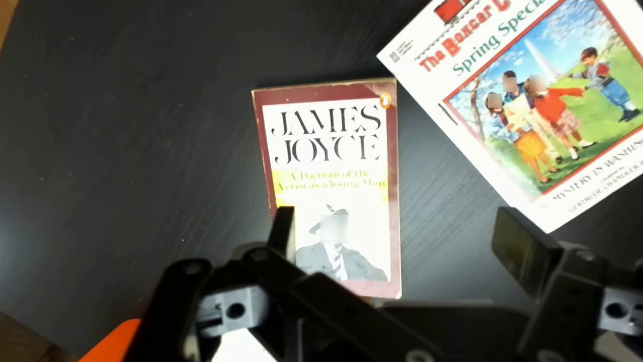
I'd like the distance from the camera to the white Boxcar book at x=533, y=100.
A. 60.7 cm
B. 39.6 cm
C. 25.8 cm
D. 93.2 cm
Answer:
C.
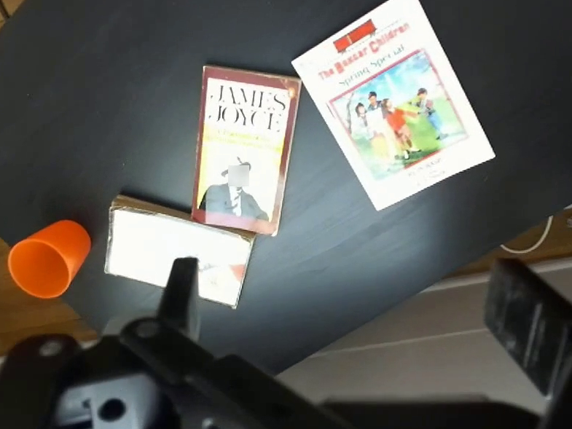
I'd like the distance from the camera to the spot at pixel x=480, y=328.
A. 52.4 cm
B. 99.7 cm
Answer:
B.
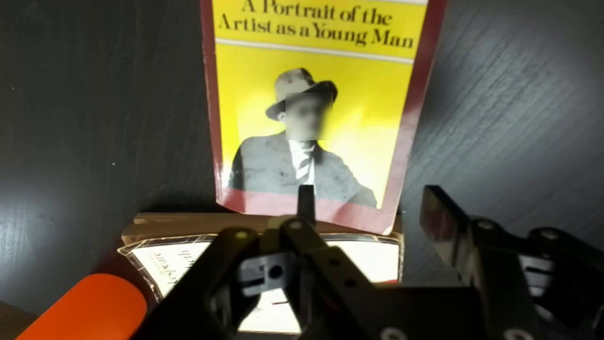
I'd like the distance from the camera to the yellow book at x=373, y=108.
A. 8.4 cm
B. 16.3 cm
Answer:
B.
